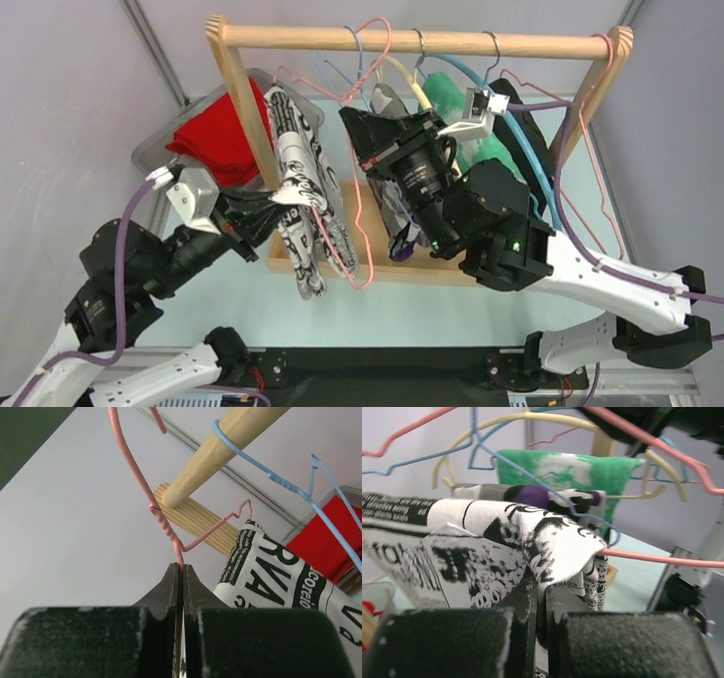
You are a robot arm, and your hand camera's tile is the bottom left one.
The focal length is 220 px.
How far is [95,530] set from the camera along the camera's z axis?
0.684m

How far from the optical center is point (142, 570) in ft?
2.315

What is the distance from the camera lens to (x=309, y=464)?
696 millimetres

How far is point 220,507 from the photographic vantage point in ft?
2.775

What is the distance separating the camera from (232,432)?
0.504ft

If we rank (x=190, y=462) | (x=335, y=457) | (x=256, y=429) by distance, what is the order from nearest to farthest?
(x=256, y=429), (x=190, y=462), (x=335, y=457)

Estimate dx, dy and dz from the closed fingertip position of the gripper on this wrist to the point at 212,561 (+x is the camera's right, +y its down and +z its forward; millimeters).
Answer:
(114, 57, 638)

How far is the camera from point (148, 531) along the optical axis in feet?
2.384

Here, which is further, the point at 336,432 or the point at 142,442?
the point at 142,442

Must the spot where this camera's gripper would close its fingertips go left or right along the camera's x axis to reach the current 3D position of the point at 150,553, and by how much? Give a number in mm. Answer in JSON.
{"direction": "left", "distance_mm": 96}

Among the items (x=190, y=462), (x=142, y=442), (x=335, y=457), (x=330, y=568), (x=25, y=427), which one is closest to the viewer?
(x=190, y=462)

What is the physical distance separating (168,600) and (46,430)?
2351 millimetres

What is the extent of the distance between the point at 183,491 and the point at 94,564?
1.677 feet

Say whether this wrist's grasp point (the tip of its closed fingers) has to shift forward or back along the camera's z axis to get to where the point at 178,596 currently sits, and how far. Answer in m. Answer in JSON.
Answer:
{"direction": "back", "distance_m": 0.059}

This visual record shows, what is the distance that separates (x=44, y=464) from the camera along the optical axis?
66.9 centimetres

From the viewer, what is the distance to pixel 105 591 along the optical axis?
669mm

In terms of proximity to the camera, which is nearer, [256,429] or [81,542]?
[256,429]

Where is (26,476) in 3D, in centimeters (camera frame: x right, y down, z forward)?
(-45.7, -19.1, 65.4)

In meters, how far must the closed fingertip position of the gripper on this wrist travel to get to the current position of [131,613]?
0.116

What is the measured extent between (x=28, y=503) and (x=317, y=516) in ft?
3.011

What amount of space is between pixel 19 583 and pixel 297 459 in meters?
0.917

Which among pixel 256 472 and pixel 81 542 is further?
pixel 256 472

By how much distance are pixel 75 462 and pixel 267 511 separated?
73.6 cm

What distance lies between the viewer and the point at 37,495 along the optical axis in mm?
655

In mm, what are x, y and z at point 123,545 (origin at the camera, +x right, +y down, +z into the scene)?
(-182, 17, 699)

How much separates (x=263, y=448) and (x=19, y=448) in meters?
2.031

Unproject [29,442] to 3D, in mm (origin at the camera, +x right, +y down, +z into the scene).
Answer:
(-1280, -831, 1868)
